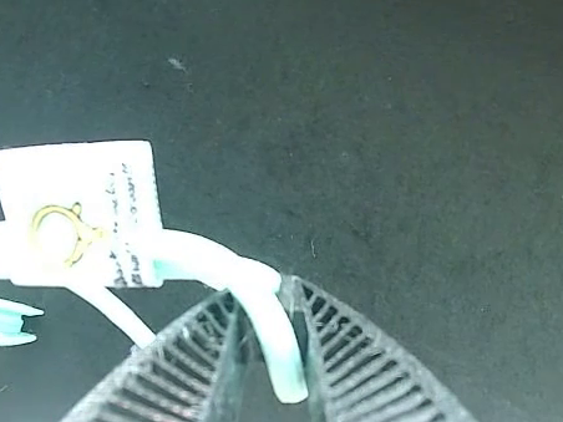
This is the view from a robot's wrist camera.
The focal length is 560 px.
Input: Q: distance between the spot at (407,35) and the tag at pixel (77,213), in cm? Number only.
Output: 27.8
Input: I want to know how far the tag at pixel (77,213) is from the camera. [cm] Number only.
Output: 12.4
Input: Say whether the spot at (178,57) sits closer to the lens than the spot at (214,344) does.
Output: Nope
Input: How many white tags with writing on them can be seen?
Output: There is one white tag with writing on it.
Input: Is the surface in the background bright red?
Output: No, it's dark.
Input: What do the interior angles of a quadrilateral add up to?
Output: The interior angles of a quadrilateral add up to 360 degrees.
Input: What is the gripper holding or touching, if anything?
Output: The gripper has a pale mint-coloured, cord-like piece between its fingers.
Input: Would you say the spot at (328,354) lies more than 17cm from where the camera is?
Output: Nope
